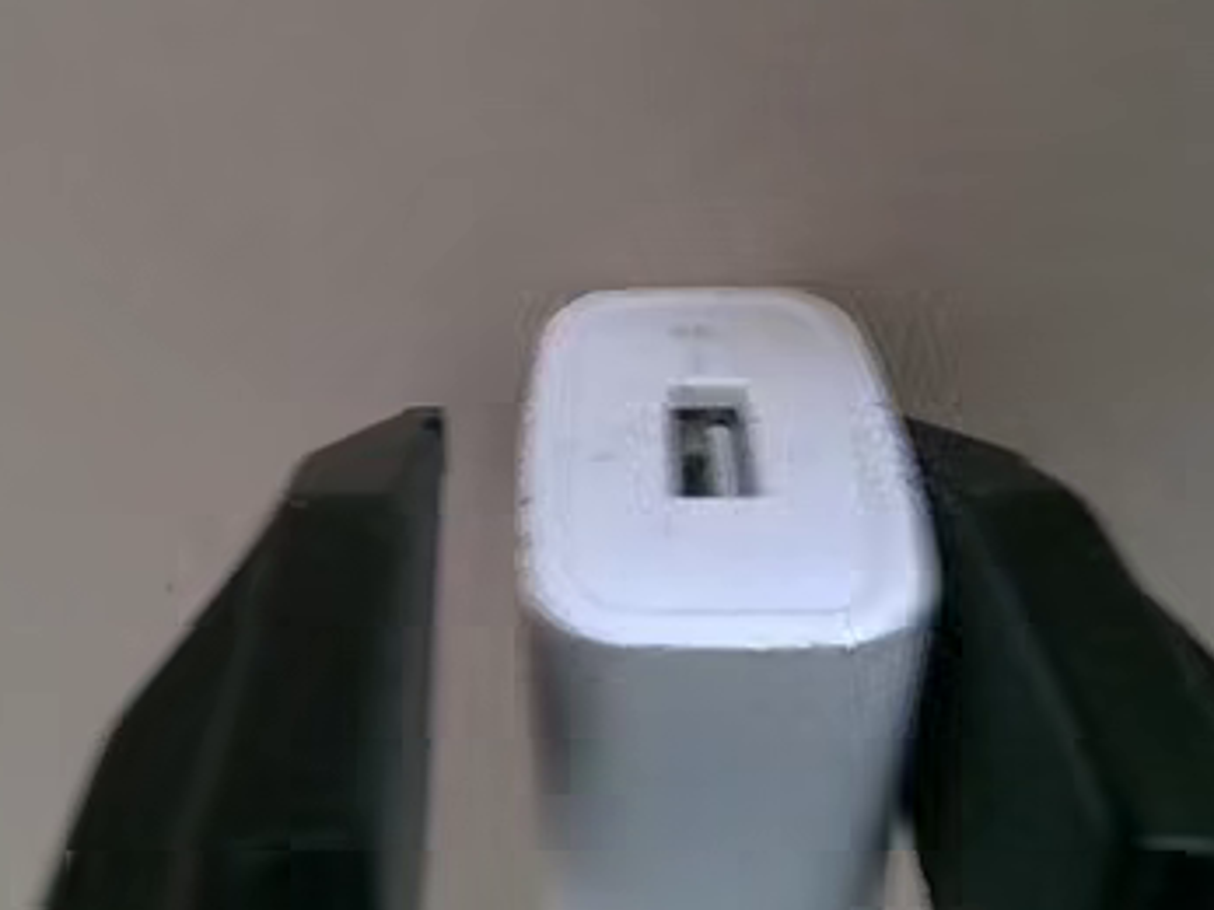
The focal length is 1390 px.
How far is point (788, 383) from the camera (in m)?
0.095
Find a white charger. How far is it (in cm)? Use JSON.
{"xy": [729, 547], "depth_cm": 8.1}
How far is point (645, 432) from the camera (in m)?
0.091
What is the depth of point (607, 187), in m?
0.105
